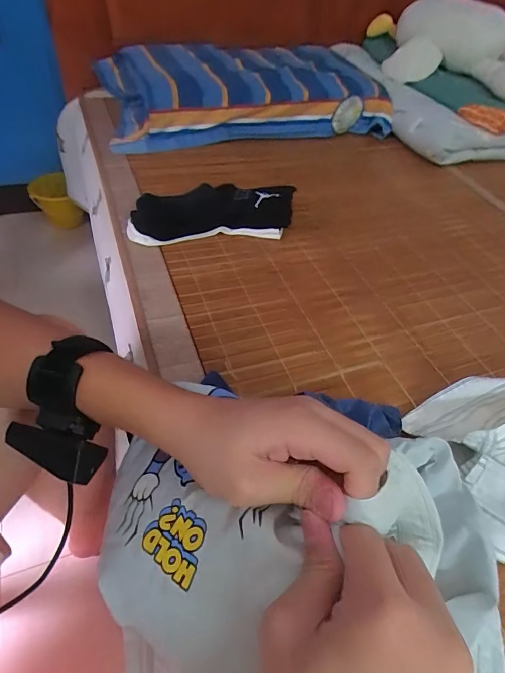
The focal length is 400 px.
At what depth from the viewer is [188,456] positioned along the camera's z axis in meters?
0.243

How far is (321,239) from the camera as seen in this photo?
68.0 centimetres

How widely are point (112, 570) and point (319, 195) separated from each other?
700 millimetres

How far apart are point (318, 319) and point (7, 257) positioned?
1.278m

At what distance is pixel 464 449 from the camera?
409mm

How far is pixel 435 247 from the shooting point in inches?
28.15

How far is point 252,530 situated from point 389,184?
831 mm

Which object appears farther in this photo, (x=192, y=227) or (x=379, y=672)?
(x=192, y=227)

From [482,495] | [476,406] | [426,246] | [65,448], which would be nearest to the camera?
[65,448]

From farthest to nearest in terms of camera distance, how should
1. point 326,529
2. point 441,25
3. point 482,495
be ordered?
1. point 441,25
2. point 482,495
3. point 326,529

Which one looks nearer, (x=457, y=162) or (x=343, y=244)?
(x=343, y=244)

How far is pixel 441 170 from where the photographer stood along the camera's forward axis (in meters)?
0.915

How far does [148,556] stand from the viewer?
0.848 ft

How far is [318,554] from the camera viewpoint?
8.22 inches

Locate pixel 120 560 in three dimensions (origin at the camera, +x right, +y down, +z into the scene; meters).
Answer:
(-0.089, 0.150, 0.267)

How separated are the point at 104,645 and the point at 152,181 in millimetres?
799

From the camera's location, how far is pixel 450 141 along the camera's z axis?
88.8cm

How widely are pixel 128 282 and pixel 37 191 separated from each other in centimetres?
99.6

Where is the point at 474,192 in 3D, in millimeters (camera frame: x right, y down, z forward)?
(478, -311, 857)

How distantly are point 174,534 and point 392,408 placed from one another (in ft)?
0.925

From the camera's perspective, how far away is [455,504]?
0.350m

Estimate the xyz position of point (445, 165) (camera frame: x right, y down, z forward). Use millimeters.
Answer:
(453, -400, 934)

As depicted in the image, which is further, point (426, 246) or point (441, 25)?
point (441, 25)
